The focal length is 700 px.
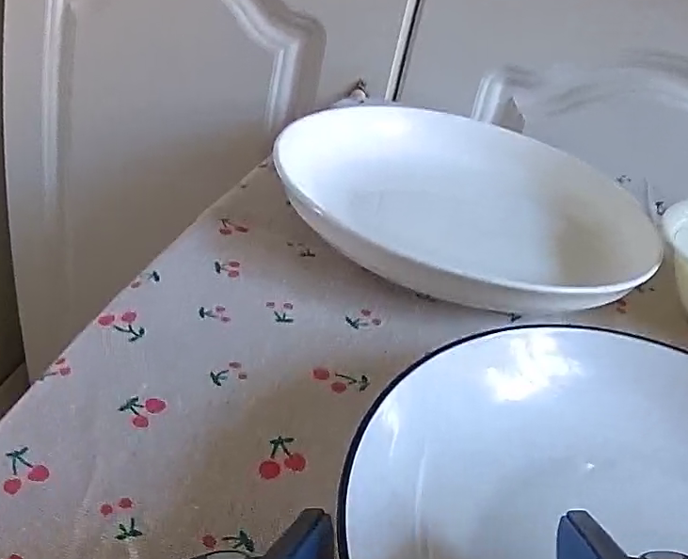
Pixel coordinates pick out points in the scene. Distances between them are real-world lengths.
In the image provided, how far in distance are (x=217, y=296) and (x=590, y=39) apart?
0.339 meters

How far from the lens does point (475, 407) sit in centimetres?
18.1

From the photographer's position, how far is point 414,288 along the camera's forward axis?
246 mm

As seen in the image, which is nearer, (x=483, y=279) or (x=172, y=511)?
(x=172, y=511)

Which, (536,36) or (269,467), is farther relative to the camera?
(536,36)

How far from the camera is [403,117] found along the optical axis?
0.356 m

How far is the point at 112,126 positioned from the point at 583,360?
50.9 cm

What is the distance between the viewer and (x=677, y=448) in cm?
18.7

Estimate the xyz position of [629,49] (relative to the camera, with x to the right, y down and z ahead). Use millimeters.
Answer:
(190, -164, 436)

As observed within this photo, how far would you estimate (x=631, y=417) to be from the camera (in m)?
0.192

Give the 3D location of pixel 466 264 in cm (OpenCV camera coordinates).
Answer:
(4.7, -0.6, 26.6)

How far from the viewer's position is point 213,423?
18.9cm

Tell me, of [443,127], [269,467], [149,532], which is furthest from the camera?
[443,127]

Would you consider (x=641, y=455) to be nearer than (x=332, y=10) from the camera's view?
Yes

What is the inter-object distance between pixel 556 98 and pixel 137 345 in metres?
0.366

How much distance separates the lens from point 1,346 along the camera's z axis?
78.1cm

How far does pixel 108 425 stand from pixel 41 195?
55.0 centimetres

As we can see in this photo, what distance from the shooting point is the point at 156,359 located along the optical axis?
0.676ft

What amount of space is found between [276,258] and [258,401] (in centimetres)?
7.8

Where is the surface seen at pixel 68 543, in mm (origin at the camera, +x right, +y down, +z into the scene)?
(-67, 60, 147)

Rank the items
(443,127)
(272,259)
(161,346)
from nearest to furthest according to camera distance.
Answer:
1. (161,346)
2. (272,259)
3. (443,127)

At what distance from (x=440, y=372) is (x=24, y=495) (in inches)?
4.45

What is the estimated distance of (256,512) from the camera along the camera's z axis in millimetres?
165
